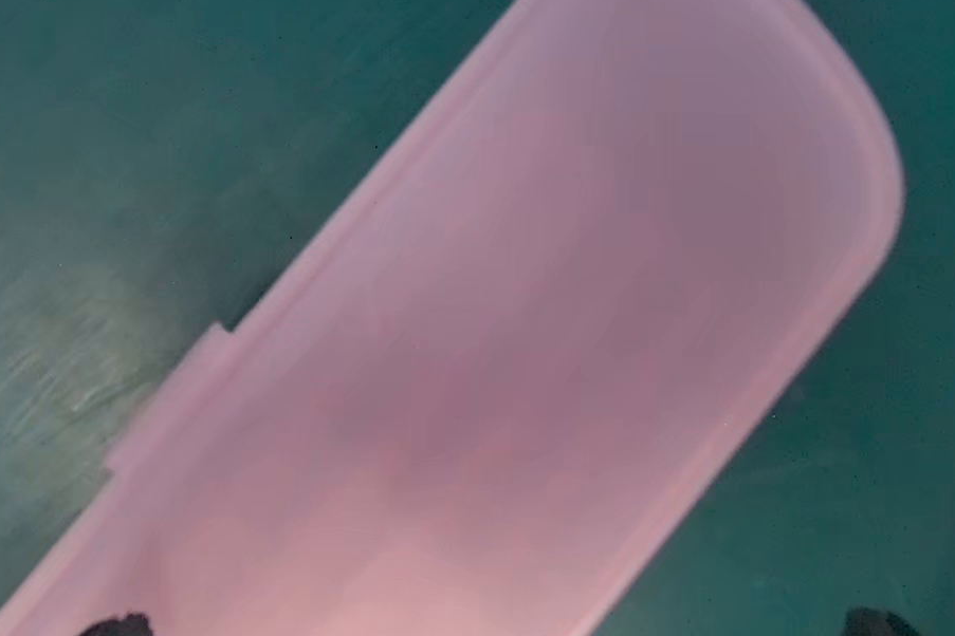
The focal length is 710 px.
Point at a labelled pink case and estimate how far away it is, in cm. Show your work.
Pixel: (410, 468)
Edges: (237, 329), (596, 623)
Apparent span = √((596 - 237)² + (623 - 329)²) = 464 px
Actual span ≈ 8.2 cm
Depth = focal length · actual span / apparent span = 710 · 8.2 / 464 = 12.5 cm
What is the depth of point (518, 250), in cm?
12.4
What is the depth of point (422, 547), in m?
0.13
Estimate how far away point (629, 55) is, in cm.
12.2
